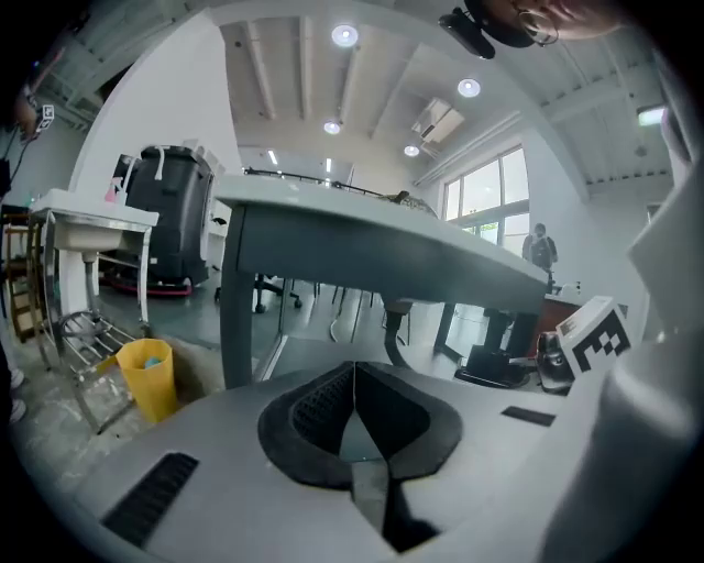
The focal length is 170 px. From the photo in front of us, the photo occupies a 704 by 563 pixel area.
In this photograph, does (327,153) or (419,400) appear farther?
(327,153)

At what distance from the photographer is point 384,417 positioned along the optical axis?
0.074 metres

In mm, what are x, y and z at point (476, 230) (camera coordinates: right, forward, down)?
(3522, 3996, -1471)

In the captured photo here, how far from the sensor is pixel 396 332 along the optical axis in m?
0.420

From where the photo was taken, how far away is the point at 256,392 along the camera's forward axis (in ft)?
0.205

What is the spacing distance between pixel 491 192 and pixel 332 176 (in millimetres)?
5165

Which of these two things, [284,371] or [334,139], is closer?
[284,371]

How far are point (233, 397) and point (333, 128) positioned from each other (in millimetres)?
6319

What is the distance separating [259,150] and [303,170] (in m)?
1.809

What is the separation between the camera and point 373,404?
8.3cm

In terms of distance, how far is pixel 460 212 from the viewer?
4.558 m

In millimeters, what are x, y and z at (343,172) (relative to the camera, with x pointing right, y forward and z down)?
(-356, 5416, -4018)

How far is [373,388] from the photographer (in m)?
0.085

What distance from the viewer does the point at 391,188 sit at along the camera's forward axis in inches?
228.25

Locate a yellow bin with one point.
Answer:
(146, 377)

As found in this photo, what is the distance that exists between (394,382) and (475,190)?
6012mm

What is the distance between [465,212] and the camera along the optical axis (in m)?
4.363

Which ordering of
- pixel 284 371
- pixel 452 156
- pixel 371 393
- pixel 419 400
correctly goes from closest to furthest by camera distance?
pixel 419 400, pixel 371 393, pixel 284 371, pixel 452 156
